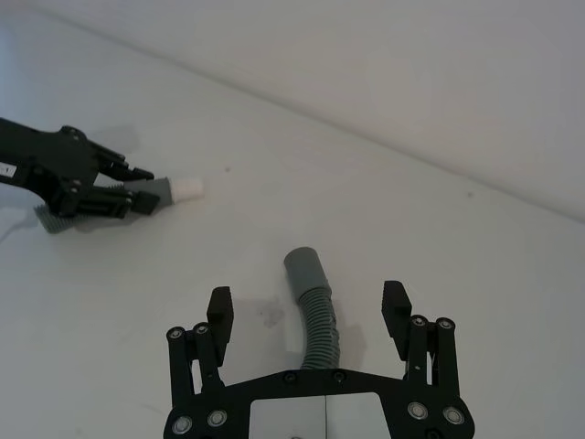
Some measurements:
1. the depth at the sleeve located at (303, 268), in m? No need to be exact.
That's 0.27m.
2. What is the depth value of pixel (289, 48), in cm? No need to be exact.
It's about 46cm away.
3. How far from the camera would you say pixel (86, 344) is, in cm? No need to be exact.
About 23cm from the camera.
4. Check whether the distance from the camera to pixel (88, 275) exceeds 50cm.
no
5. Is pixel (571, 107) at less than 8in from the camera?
no
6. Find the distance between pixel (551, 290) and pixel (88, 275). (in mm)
Around 381mm.
